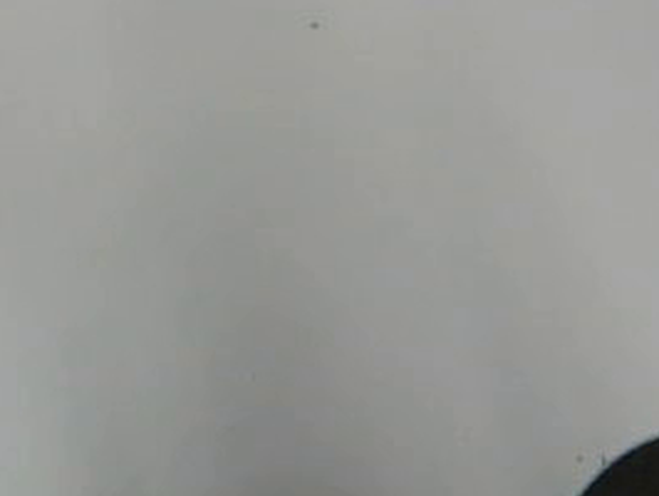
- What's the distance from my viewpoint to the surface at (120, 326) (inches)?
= 12.6
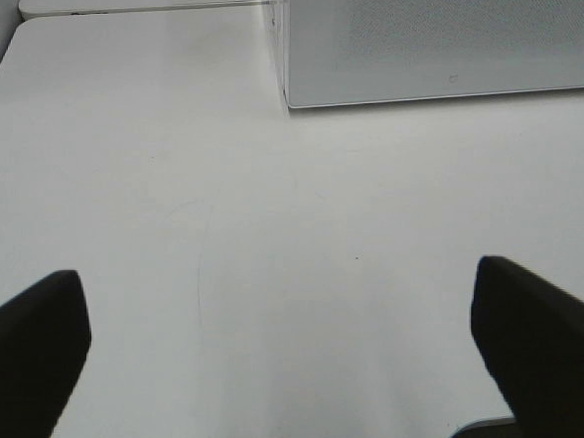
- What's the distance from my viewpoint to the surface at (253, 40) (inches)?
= 24.0
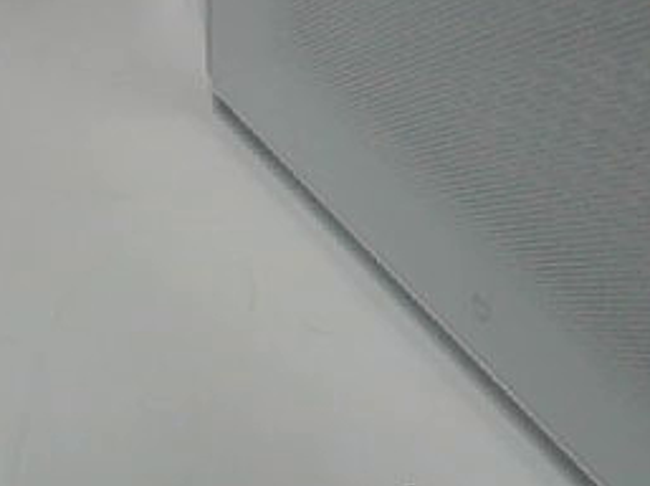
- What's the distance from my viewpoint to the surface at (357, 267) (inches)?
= 19.1
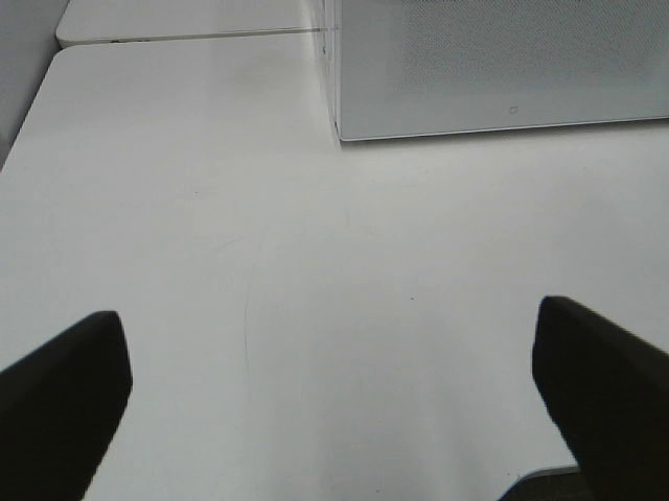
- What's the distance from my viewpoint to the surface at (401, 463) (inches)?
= 12.9
